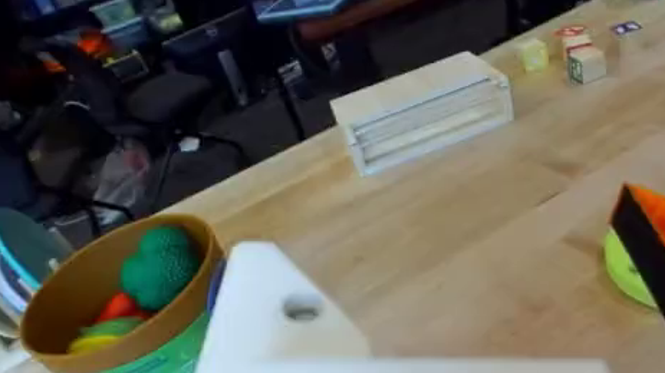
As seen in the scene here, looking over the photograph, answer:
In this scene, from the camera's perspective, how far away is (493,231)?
0.441m

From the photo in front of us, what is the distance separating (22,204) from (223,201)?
5.134 feet

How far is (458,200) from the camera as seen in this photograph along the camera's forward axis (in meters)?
0.491

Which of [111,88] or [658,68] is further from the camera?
[111,88]

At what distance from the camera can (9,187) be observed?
183.1 centimetres

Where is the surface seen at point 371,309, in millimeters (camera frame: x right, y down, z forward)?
(31, 98, 416)

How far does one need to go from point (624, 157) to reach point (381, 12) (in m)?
1.157

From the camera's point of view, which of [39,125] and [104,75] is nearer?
[104,75]

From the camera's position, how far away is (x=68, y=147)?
2.739 meters

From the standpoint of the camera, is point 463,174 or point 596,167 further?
point 463,174

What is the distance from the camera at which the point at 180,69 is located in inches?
126.85

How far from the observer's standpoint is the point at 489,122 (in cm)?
57.0

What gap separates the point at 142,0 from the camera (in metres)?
3.770

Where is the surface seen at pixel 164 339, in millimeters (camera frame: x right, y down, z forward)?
(-107, 98, 346)

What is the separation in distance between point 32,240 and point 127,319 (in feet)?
0.658

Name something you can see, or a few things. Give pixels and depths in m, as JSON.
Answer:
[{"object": "bucket", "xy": [147, 366], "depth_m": 0.349}]

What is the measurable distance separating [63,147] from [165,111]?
0.719 metres

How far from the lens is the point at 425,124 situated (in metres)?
0.588
